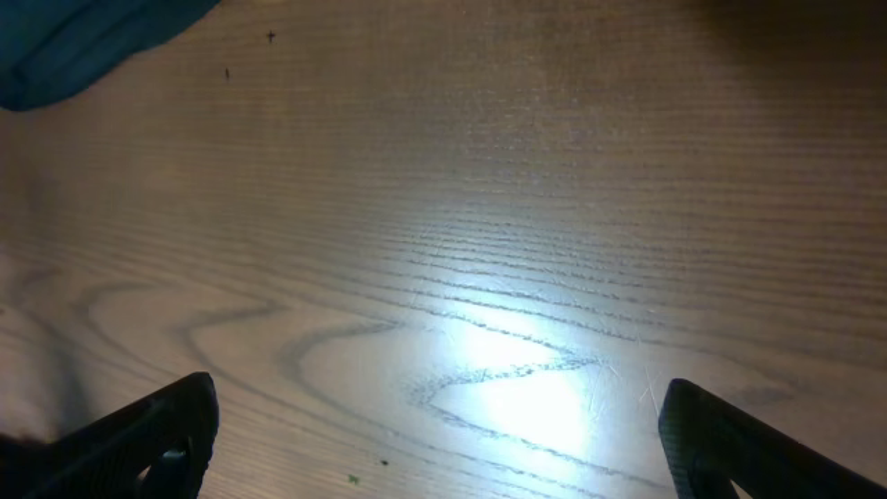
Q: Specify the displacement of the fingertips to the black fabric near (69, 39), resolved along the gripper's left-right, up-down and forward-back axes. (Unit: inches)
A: 9.7 to the left, 2.9 up, 9.9 forward
